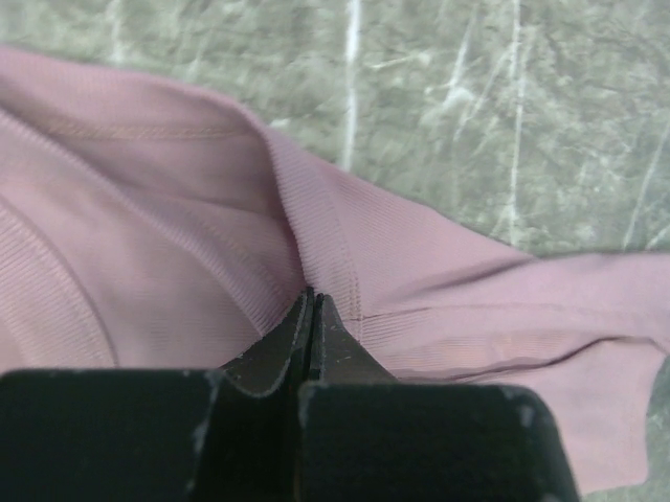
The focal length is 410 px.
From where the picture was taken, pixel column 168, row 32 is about 5.6 inches away.
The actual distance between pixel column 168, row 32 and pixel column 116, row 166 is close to 2.0 inches.
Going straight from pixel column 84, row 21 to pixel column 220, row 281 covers 3.9 inches.
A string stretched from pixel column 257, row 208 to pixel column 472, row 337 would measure 5.9 inches.
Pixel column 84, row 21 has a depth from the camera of 5.2 inches.
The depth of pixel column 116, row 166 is 5.7 inches.
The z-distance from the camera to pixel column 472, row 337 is 9.4 inches.
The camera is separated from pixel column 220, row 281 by 6.4 inches.
